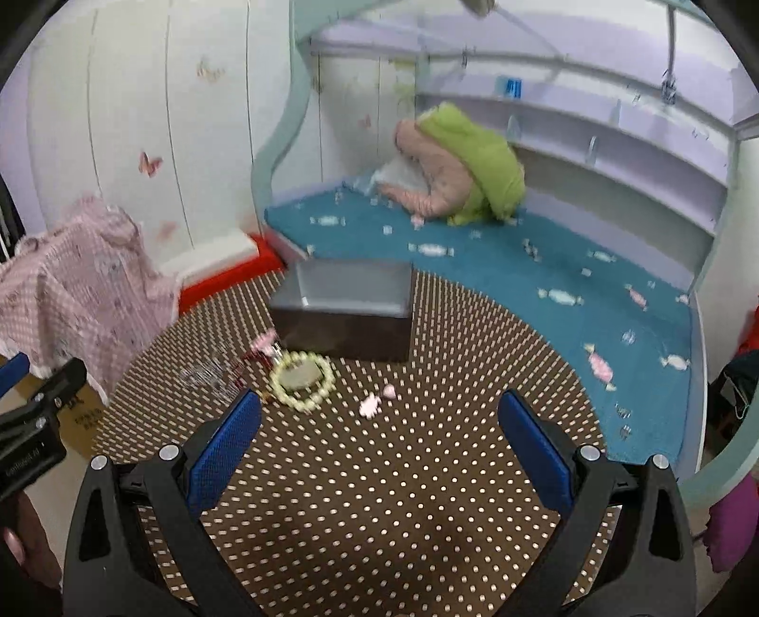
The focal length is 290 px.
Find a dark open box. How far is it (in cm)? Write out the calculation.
Location: (347, 309)
Edges: (268, 304), (412, 312)
Size in pixels = √((412 − 268)² + (312 − 304)²) = 144 px
Real size ≈ 14.0 cm
Distance from the camera = focal length × real size ÷ size in pixels = 290 × 14.0 ÷ 144 = 28.2 cm
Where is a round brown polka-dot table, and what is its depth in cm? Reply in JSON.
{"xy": [380, 499], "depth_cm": 19.6}
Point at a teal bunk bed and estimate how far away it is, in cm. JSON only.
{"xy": [498, 257], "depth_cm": 104.1}
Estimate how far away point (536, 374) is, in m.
0.282
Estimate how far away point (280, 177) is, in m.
1.385
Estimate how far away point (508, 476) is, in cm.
20.0
